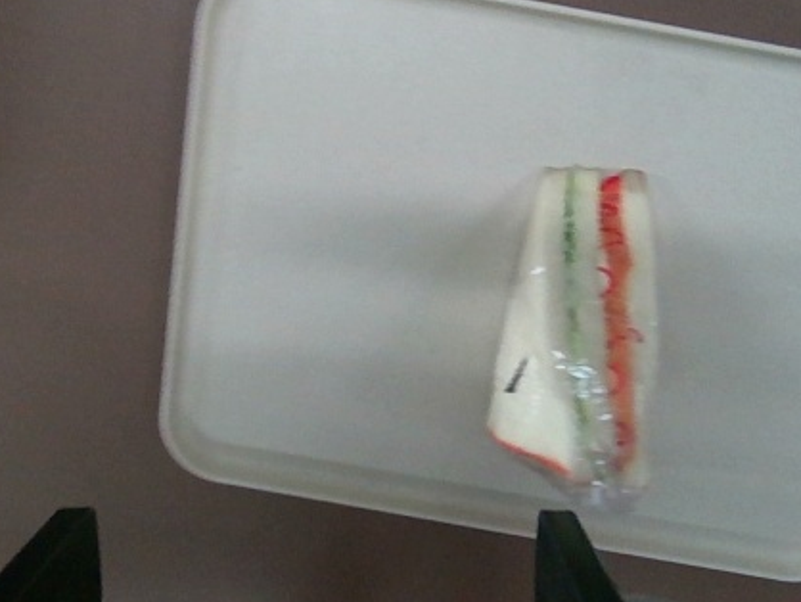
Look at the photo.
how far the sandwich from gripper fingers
The sandwich is 17.7 cm away.
